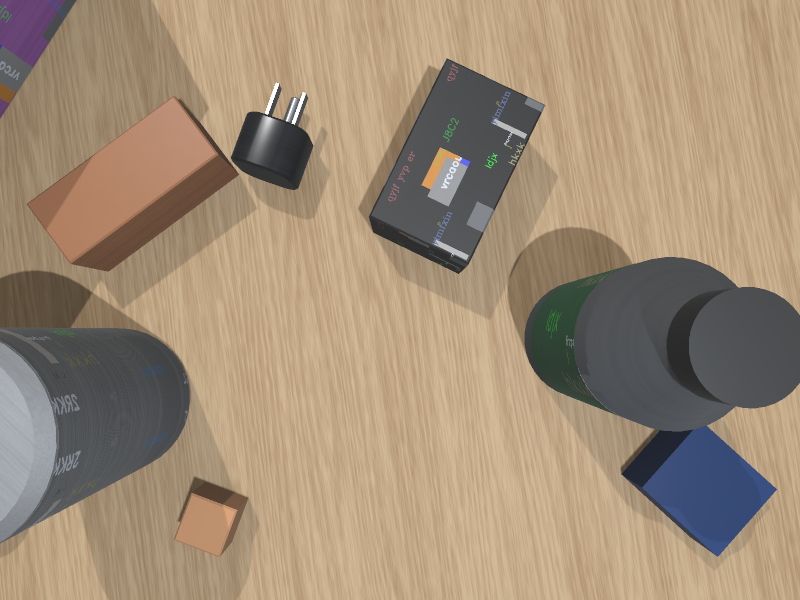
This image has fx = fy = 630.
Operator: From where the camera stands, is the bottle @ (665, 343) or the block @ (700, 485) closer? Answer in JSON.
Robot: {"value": "bottle"}
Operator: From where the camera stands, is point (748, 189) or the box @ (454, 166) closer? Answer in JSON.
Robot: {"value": "box @ (454, 166)"}
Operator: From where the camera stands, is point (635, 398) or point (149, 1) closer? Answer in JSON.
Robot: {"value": "point (635, 398)"}
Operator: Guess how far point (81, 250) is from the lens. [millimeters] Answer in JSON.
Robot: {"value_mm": 264}
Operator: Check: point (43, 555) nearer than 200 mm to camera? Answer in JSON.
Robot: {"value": false}
